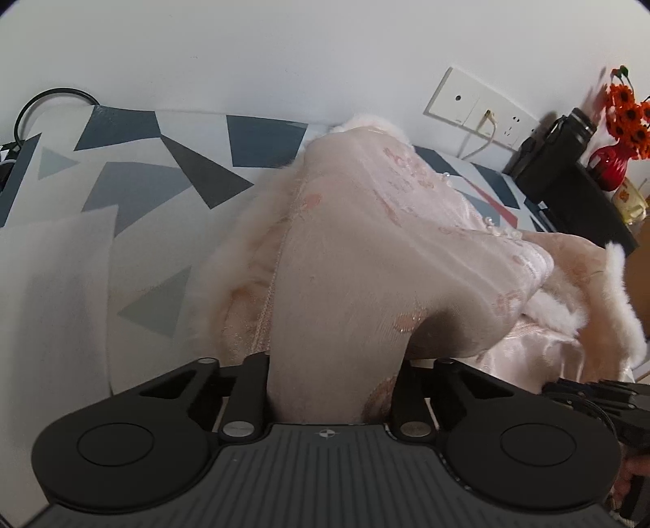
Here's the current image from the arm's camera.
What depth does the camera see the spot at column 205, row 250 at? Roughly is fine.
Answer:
It's 223mm away.
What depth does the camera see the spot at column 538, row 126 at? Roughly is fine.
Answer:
It's 498mm away.
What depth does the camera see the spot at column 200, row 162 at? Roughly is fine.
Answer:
It's 281mm away.
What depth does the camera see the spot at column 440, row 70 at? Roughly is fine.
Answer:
It's 370mm away.
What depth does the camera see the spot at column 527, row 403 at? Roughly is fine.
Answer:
It's 60mm away.
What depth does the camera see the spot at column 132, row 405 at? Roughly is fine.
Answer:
It's 60mm away.
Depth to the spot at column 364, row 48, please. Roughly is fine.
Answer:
About 324mm.
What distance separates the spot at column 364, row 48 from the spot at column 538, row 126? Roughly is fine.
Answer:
Around 458mm.
